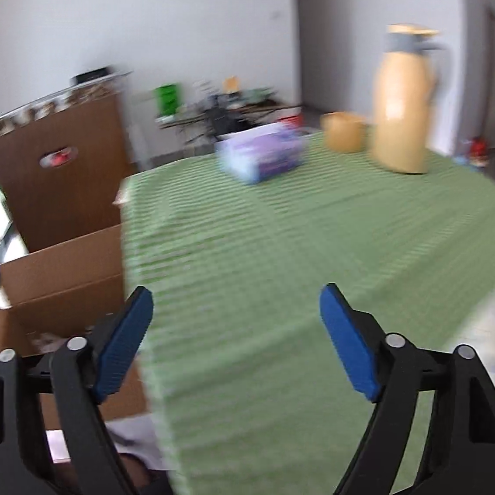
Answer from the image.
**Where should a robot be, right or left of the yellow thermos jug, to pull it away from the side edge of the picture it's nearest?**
Left.

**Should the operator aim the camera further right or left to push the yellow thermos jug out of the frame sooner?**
Left.

